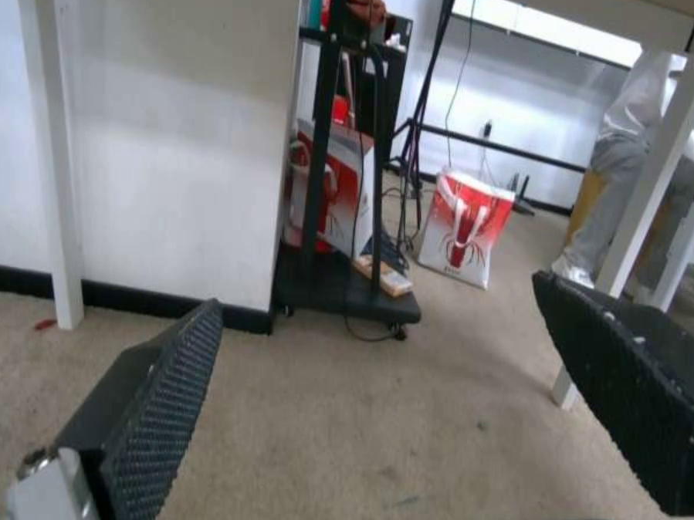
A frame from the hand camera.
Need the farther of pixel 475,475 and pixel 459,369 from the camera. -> pixel 459,369
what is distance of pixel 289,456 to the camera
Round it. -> approximately 27 in
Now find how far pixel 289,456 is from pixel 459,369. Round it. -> approximately 21 in
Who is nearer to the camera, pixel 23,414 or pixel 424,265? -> pixel 23,414
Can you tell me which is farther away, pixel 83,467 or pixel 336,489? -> pixel 336,489
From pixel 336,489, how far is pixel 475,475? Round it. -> approximately 12 in
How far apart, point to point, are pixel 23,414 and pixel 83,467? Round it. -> approximately 31 in
